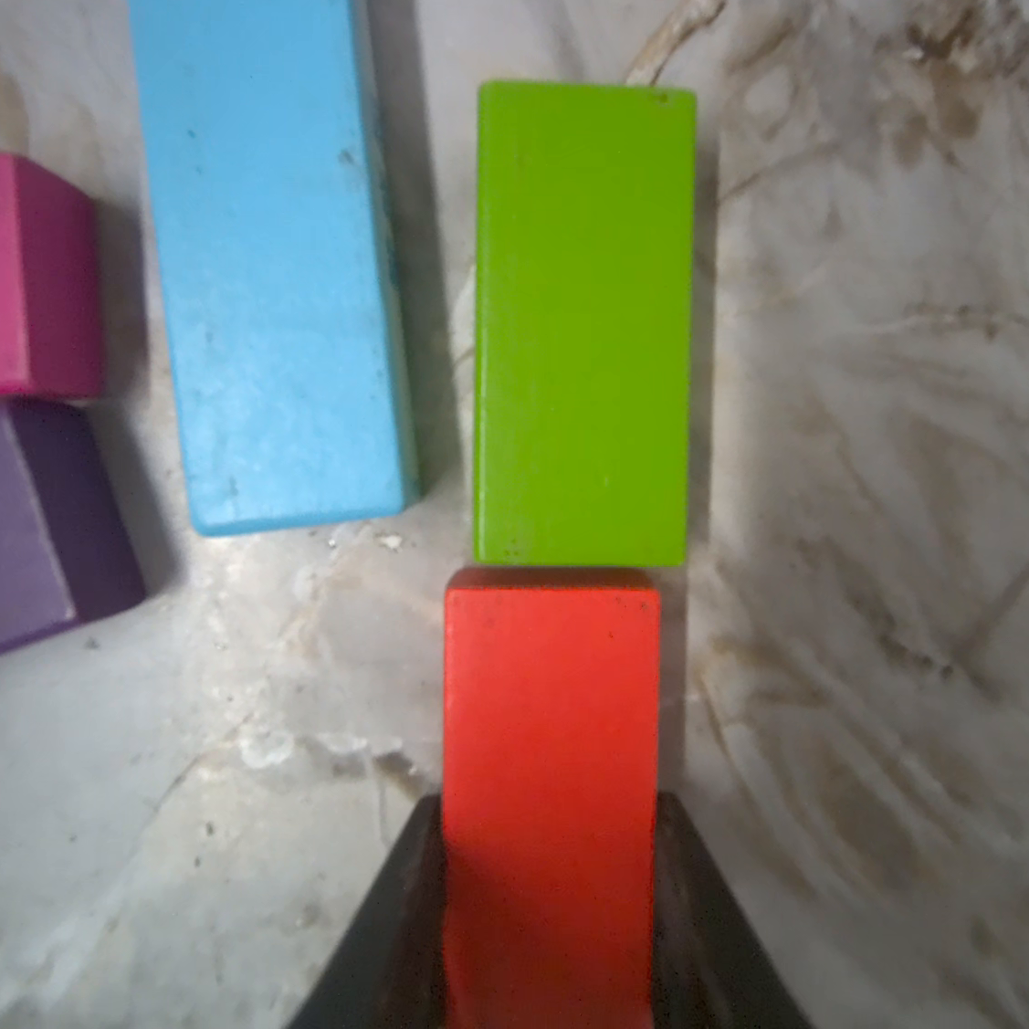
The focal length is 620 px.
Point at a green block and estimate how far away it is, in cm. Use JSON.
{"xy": [582, 152], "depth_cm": 8.1}
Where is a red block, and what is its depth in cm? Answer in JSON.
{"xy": [552, 635], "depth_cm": 8.3}
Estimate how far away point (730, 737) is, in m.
0.10
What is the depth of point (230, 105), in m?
0.08
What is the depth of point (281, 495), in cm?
8.1
